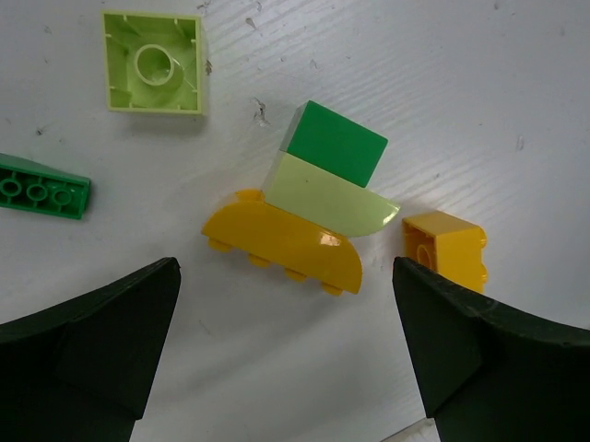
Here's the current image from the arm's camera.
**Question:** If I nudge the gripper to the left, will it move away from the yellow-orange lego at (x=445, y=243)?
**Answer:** Yes

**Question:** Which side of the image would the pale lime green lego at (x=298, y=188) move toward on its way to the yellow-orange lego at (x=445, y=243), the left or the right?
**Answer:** Right

